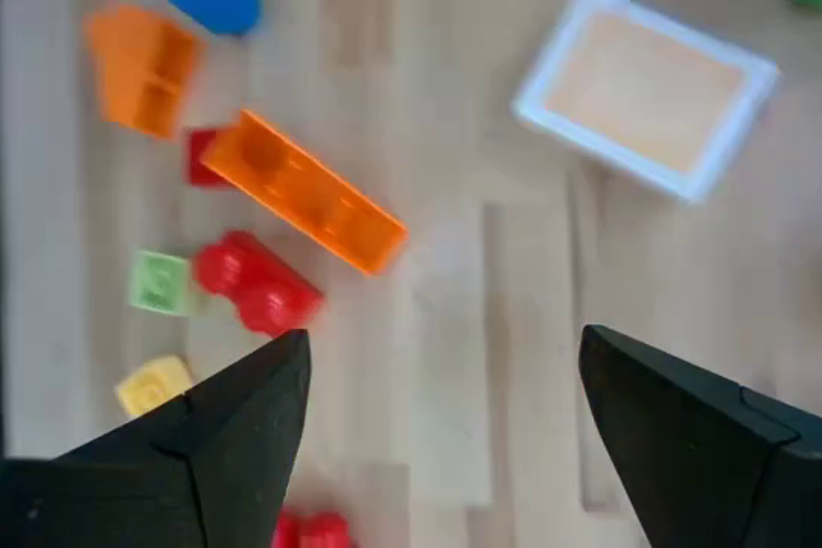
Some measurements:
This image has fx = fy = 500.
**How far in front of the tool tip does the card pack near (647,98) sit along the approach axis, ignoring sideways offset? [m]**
Approx. 0.136 m

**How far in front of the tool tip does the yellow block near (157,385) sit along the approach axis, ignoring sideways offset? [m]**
Approx. 0.139 m

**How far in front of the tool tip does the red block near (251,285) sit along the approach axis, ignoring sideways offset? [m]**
Approx. 0.134 m

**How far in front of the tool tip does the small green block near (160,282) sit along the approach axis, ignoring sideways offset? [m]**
Approx. 0.159 m

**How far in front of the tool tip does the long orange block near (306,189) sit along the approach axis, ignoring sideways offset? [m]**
Approx. 0.141 m

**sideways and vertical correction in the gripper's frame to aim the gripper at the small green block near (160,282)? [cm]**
14.9 cm left and 4.7 cm down

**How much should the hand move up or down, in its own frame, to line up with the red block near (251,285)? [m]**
0.038 m down

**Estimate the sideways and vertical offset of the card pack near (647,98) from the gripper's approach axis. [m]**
0.095 m right and 0.051 m up

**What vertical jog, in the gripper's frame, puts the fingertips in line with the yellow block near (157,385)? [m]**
0.101 m down

